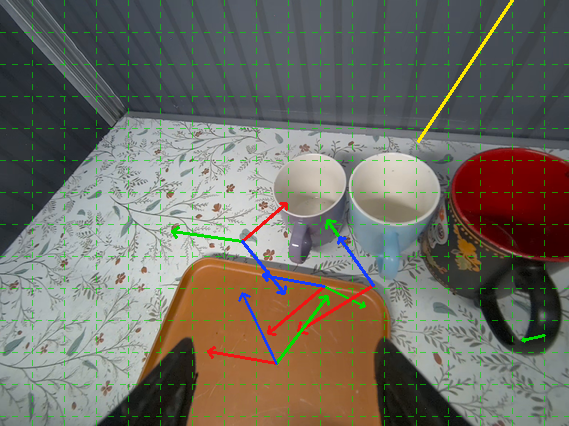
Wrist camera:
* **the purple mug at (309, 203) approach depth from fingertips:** 276 millimetres.
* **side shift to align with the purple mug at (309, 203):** 41 millimetres to the right.
